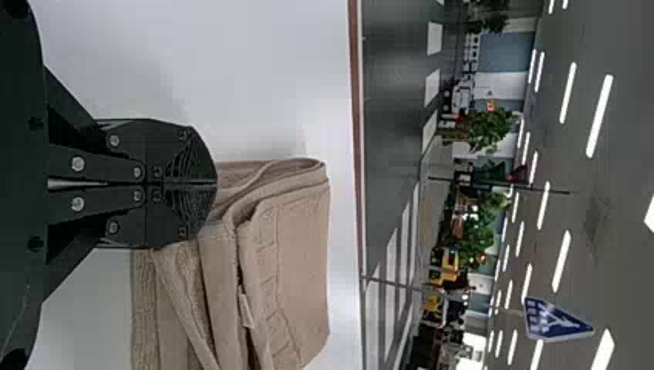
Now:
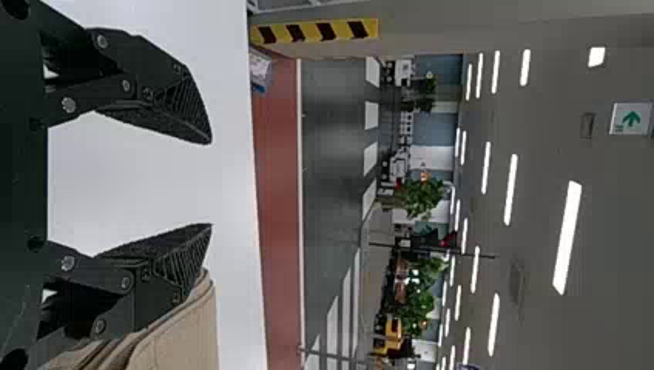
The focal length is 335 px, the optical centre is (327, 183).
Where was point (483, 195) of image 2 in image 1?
[561, 125]
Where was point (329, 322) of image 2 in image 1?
[388, 253]
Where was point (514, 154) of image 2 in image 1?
[608, 75]
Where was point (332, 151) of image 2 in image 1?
[393, 79]
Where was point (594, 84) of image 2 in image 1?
out of view
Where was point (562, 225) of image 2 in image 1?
out of view
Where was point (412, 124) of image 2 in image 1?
[479, 47]
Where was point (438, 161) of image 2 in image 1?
[507, 89]
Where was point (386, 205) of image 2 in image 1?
[447, 139]
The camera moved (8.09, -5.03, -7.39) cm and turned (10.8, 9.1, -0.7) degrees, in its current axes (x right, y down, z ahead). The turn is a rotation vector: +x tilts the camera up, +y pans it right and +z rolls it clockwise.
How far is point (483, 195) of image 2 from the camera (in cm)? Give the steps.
In image 1: (561, 125)
Lens distortion: small
With the camera's turn undone = (561, 125) rotated by (-10.8, -9.1, 0.7) degrees = (487, 193)
Parallax in x = 487 − 483 = 4 px, too small to triangulate
Depth ≈ 816.0 cm
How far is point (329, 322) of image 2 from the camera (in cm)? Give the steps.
In image 1: (388, 253)
Lens distortion: small
With the camera's turn undone = (388, 253) rotated by (-10.8, -9.1, 0.7) degrees = (335, 321)
Parallax in x = 335 − 329 = 6 px, too small to triangulate
Depth ≈ 454.7 cm
